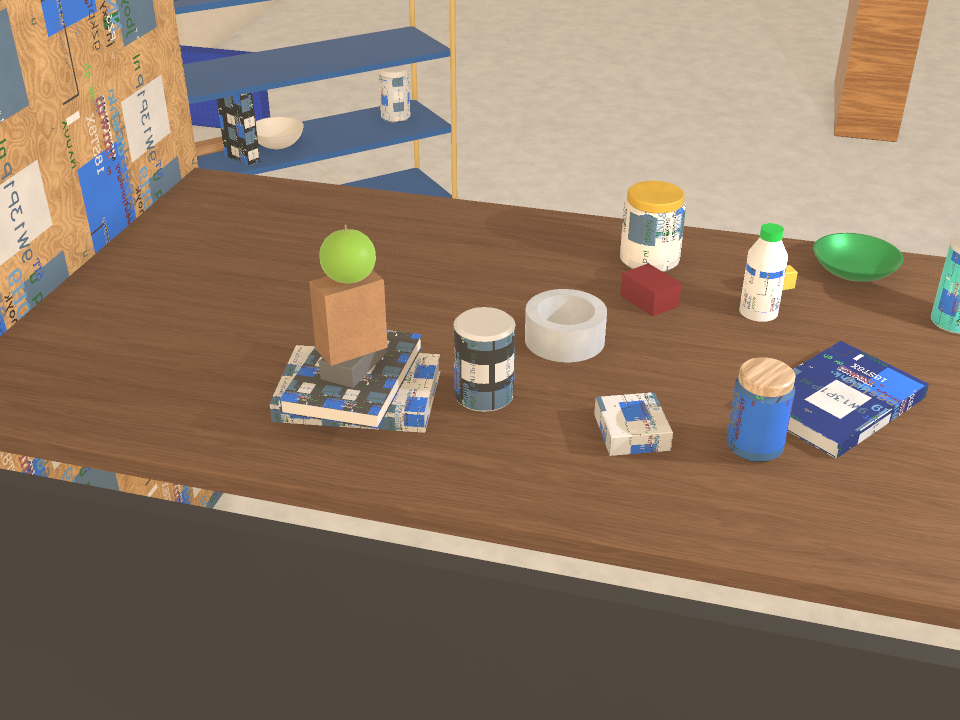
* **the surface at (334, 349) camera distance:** 1.30 metres
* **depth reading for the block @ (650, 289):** 1.54 metres
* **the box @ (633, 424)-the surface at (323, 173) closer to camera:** the box @ (633, 424)
